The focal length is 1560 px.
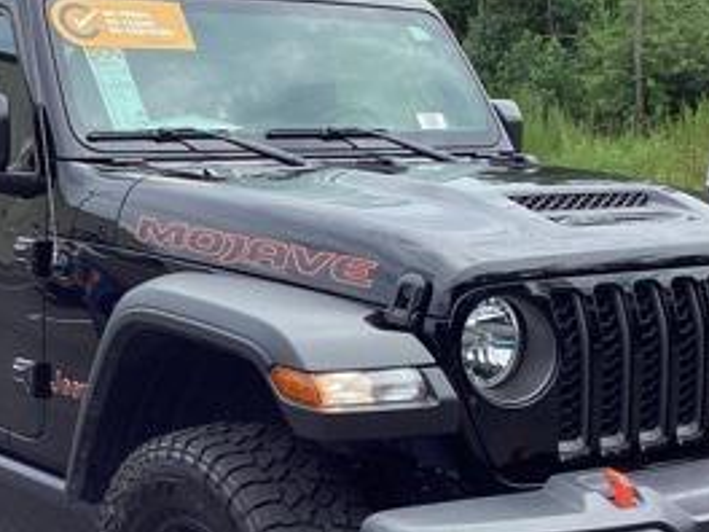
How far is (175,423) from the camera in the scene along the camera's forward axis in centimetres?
384

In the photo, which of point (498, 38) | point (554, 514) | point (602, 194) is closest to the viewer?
point (554, 514)

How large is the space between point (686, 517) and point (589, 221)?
783 mm

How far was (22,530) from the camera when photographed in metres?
5.73

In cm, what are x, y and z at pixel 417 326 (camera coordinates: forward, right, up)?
(321, 13, -13)

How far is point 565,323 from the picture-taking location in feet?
10.8

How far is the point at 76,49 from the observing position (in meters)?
4.31

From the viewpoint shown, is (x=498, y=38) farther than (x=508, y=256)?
Yes

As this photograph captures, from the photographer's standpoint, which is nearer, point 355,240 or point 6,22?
point 355,240

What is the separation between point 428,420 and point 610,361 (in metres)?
0.49

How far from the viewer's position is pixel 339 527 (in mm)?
3176

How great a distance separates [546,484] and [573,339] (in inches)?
12.7

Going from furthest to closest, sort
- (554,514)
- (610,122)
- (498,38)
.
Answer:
1. (498,38)
2. (610,122)
3. (554,514)

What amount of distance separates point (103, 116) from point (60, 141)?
145 millimetres

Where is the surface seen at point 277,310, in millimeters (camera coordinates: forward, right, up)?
(3273, -161, -94)

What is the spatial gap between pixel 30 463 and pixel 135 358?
2.62 ft

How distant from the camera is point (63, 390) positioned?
13.5 ft

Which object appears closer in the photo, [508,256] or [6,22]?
[508,256]

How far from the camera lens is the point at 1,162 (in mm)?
4037

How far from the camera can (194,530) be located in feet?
11.2

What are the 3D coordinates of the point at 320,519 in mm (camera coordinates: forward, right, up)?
(3176, -69, -522)

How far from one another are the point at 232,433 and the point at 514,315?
67 cm

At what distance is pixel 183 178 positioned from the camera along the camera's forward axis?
397 centimetres
